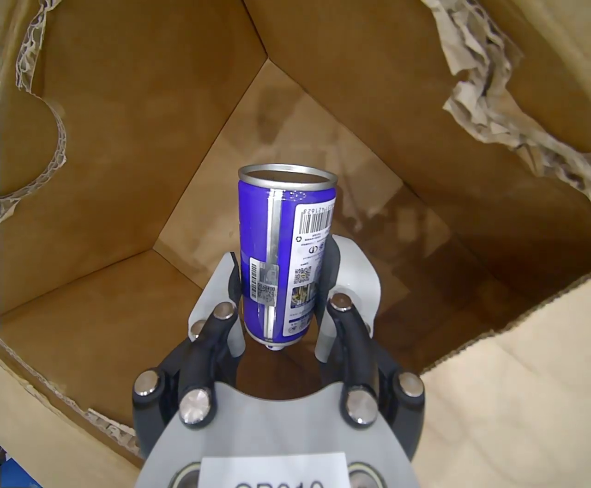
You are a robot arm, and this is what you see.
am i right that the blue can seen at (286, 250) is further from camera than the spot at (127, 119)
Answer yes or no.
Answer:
No.
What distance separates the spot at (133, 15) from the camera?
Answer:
3.2 inches.
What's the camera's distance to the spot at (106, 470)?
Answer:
4.8 inches.
